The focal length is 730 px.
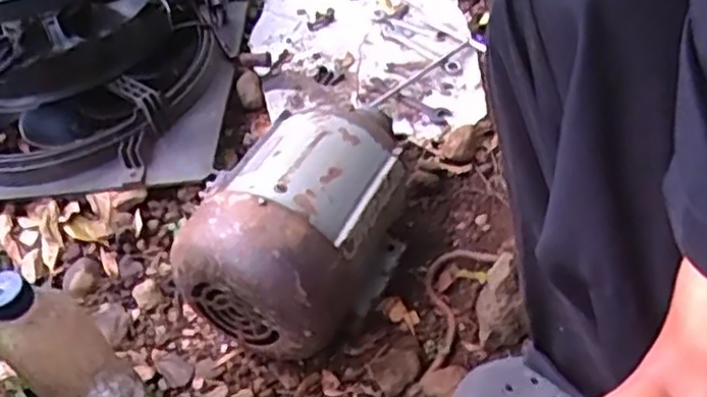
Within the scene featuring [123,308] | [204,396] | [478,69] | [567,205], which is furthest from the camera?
[478,69]

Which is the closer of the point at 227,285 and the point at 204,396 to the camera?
the point at 227,285

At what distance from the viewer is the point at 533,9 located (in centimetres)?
32.4

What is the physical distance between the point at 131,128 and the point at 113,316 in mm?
236

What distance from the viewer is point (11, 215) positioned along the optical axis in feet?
2.85

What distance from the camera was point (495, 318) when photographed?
2.252ft

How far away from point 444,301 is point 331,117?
8.58 inches

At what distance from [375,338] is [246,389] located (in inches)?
5.32

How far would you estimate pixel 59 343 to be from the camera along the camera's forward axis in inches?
21.22

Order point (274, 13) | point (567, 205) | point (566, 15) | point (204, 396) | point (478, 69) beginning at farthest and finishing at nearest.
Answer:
point (274, 13)
point (478, 69)
point (204, 396)
point (567, 205)
point (566, 15)

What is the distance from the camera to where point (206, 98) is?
3.048ft

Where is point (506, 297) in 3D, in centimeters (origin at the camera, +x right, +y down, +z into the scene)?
(14.5, 9.4, 68.7)

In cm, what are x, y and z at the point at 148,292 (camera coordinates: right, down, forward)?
(-21.8, 10.0, 77.1)

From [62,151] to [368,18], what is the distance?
1.575 ft

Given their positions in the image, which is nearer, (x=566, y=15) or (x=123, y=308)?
(x=566, y=15)

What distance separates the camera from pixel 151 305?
76.9cm

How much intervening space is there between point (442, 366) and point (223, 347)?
0.22m

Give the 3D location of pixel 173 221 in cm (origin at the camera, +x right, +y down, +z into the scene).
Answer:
(-21.1, 2.7, 85.0)

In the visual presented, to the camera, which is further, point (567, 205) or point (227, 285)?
point (227, 285)

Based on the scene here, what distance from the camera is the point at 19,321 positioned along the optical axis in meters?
0.51

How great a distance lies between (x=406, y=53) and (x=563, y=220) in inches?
27.52

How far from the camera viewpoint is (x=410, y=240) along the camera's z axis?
802mm

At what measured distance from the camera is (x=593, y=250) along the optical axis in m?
0.35
